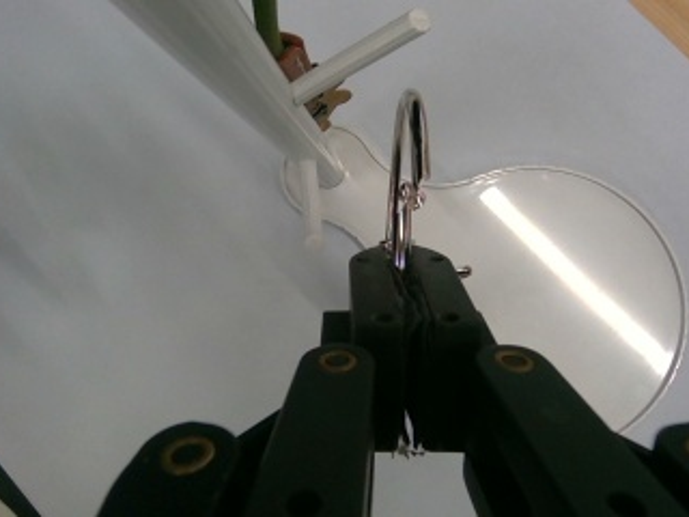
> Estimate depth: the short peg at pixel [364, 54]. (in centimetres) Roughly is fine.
~14 cm
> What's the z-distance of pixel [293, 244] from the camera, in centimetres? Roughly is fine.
~30 cm
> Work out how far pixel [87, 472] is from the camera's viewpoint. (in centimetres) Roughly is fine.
~32 cm
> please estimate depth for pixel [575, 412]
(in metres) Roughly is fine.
~0.06 m
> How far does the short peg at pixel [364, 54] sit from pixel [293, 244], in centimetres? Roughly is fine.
~17 cm
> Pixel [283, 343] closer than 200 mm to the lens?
no
